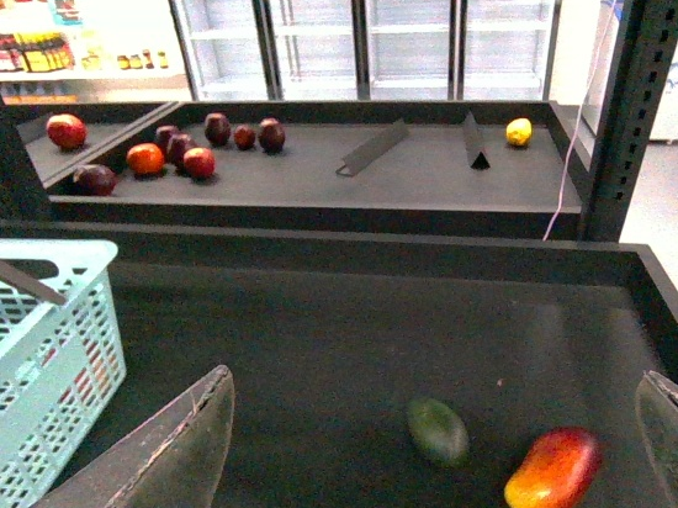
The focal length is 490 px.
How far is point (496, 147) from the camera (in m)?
1.34
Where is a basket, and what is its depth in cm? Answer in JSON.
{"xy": [62, 354], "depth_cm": 50.2}
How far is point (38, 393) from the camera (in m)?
0.47
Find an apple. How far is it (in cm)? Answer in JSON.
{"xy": [67, 130], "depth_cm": 142.7}
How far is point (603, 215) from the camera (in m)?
0.78
